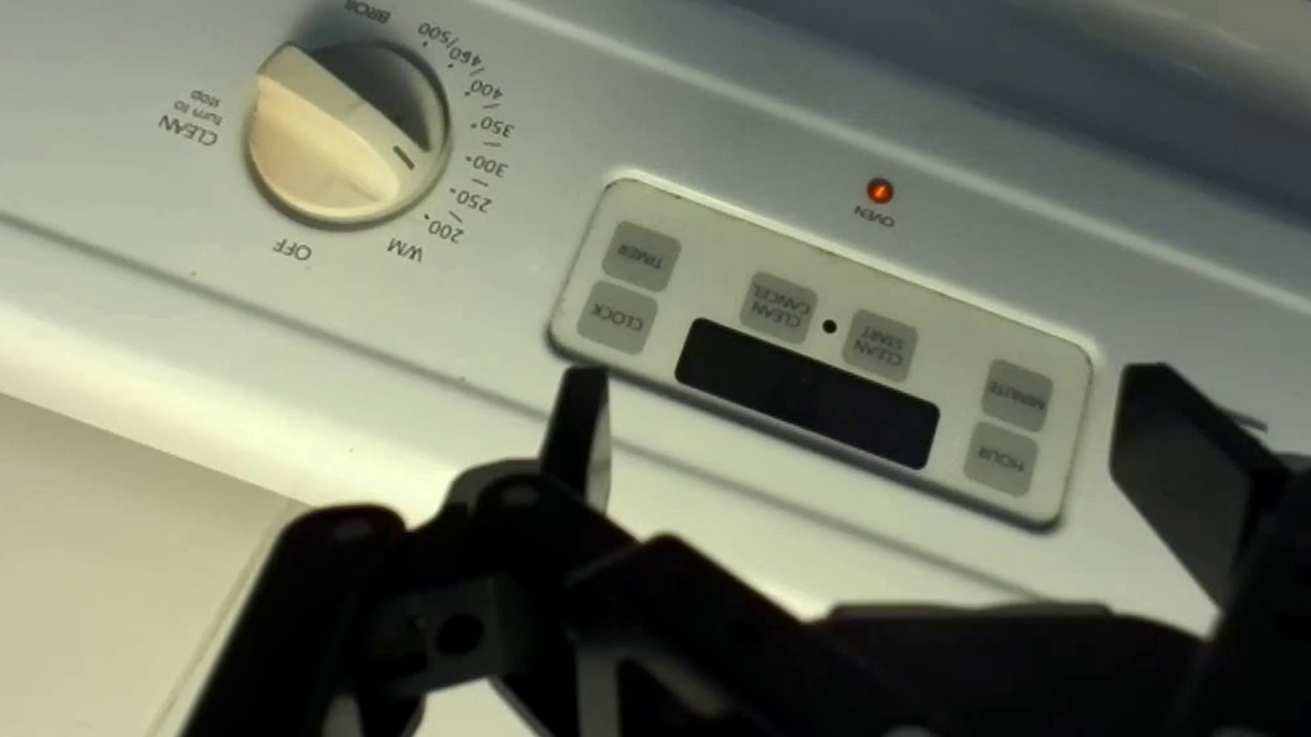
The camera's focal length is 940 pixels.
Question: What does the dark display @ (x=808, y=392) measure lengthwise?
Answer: 7.1 cm

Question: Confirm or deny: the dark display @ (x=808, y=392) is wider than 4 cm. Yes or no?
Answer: No

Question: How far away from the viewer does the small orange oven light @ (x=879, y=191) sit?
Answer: 26.9 cm

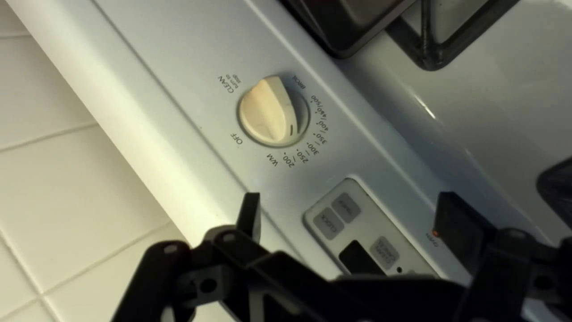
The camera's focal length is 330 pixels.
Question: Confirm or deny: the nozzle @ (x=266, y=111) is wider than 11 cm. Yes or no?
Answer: No

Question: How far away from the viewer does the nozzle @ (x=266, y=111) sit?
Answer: 22.7 cm

